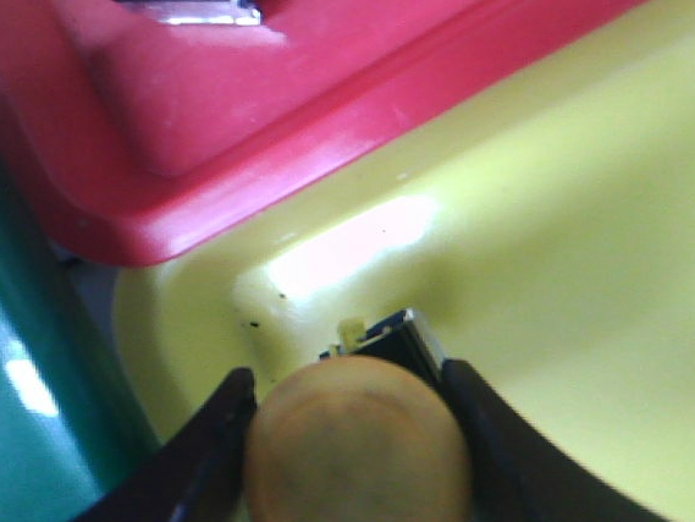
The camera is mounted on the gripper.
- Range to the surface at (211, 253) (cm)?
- 17.0 cm.
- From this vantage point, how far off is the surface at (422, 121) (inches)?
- 5.7 in.
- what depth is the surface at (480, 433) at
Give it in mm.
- 87 mm.
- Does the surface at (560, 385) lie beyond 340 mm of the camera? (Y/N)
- N.
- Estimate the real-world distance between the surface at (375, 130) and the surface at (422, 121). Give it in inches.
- 0.4 in.
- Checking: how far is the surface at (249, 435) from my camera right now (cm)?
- 9.5 cm.
